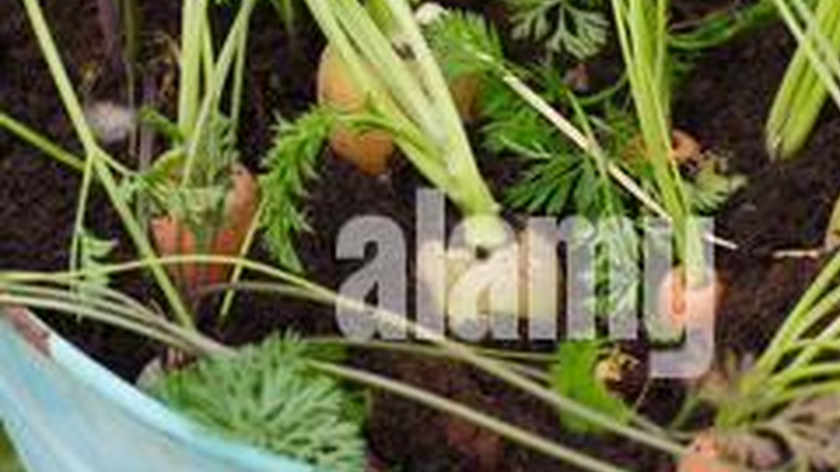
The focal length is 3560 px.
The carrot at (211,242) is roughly 3.0 cm across.
